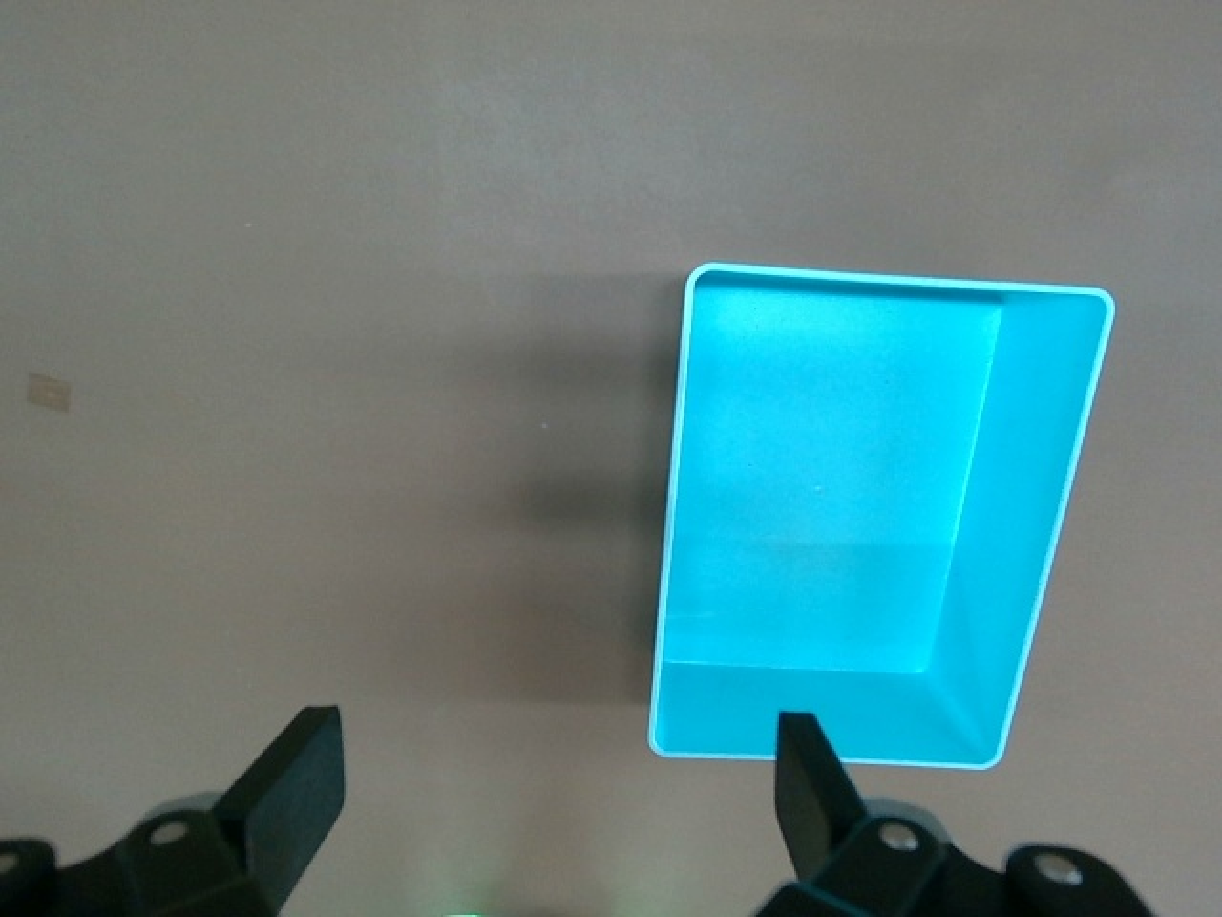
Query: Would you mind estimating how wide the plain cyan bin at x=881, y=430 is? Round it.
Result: 25cm
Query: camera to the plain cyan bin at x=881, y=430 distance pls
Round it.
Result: It's 53cm away.
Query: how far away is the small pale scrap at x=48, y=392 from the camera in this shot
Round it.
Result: 52cm.
